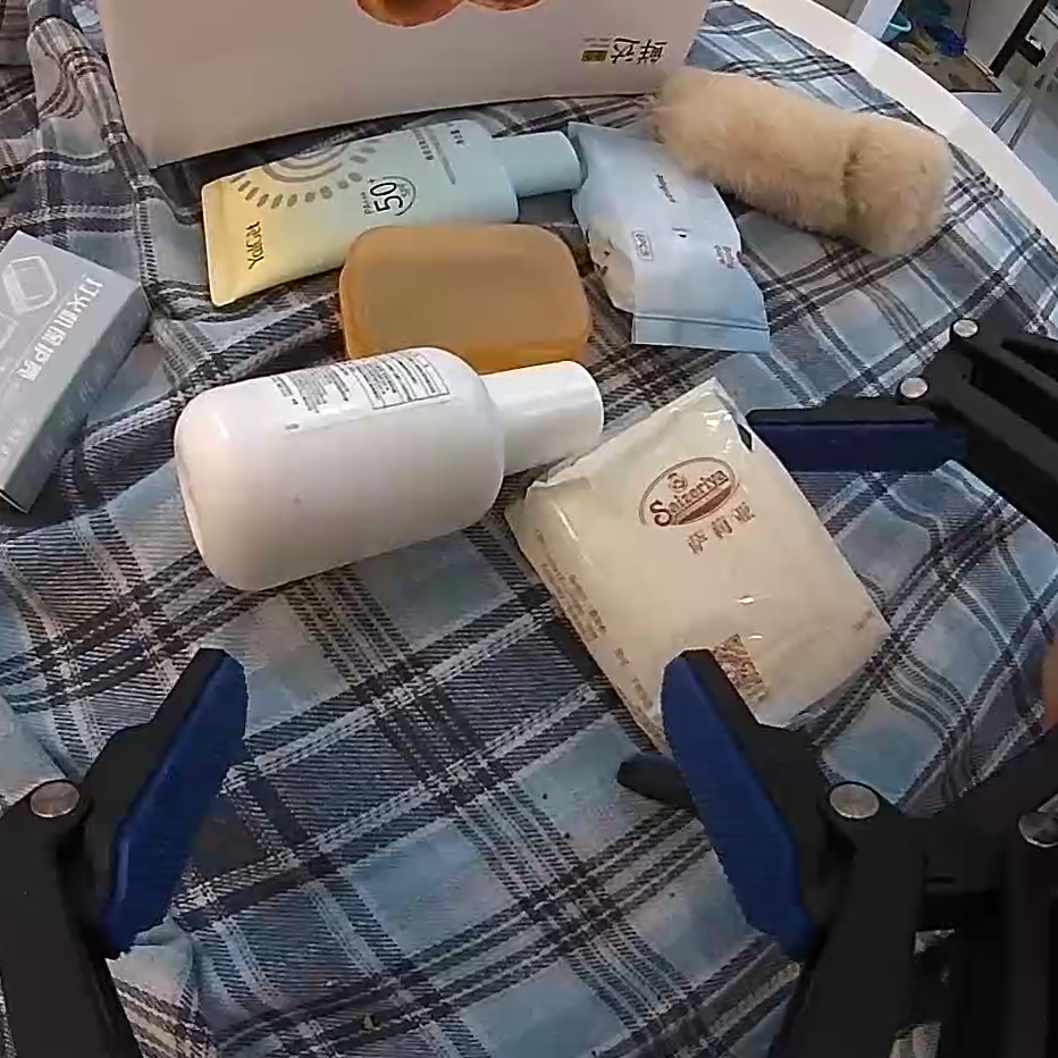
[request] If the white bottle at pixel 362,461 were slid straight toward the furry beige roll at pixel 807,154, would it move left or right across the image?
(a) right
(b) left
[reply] (a) right
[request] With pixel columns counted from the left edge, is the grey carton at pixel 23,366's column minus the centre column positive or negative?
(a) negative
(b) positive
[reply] (a) negative
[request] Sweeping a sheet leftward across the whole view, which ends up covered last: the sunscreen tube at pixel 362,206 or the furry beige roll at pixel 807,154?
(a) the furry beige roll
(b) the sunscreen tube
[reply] (b) the sunscreen tube
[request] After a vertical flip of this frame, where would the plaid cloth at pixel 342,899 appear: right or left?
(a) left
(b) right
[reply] (a) left
